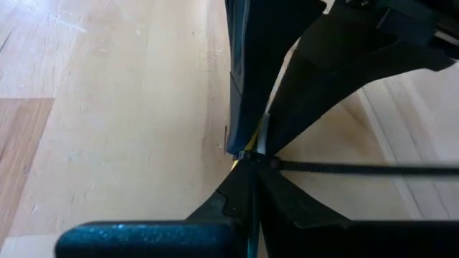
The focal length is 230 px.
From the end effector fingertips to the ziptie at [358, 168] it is 0.06 meters.
